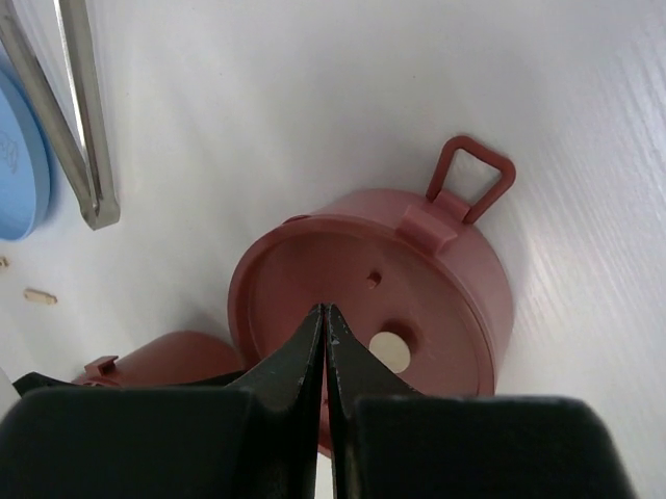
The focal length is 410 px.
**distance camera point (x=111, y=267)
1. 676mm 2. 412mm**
2

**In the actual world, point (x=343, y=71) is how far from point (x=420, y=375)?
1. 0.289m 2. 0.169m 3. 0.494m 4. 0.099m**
2

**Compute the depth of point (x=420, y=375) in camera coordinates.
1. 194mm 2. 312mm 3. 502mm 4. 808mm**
1

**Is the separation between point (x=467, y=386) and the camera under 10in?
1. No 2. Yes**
2

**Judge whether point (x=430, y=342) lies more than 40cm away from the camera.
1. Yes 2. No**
2

